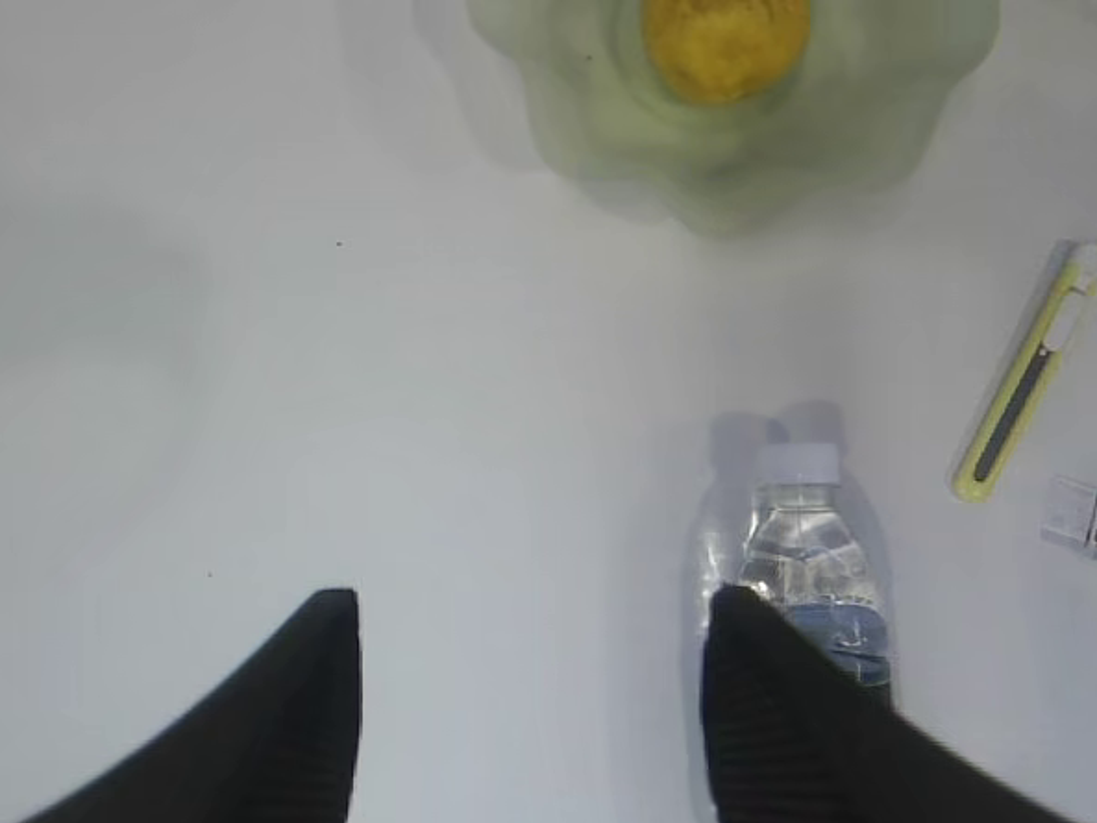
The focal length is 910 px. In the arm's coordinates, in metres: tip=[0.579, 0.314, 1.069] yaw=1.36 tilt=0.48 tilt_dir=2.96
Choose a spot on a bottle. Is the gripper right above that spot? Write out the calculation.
Bottle: pixel (807, 568)
Where the gripper would land: (531, 566)
Offset right in the picture ≈ 0.111 m
Offset up in the picture ≈ 0.003 m
Picture right, in the arm's axes = (cos(yaw), sin(yaw)) = (cos(1.36), sin(1.36)) = (0.209, 0.978)
Picture up, in the arm's axes = (-sin(yaw), cos(yaw)) = (-0.978, 0.209)
Move = offset right × picture right + offset up × picture up = 0.111 × (0.209, 0.978) + 0.003 × (-0.978, 0.209) = (0.020, 0.109) m
New position = tip + move = (0.579, 0.314) + (0.020, 0.109) = (0.599, 0.423) m
Length of the move = √(0.020² + 0.109²) = 0.111 m
Lined up (within 0.02 m)? 0.111 ≥ 0.02, so no
